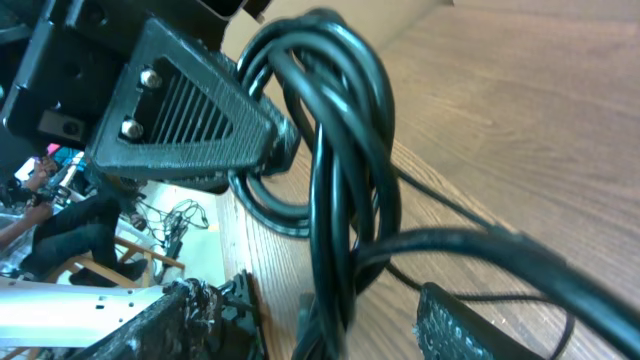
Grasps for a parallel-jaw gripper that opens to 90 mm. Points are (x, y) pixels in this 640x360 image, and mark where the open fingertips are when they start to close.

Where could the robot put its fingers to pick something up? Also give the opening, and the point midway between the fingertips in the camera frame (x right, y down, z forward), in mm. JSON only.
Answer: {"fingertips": [[428, 205], [445, 190]], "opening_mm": 34, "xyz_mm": [177, 29, 480]}

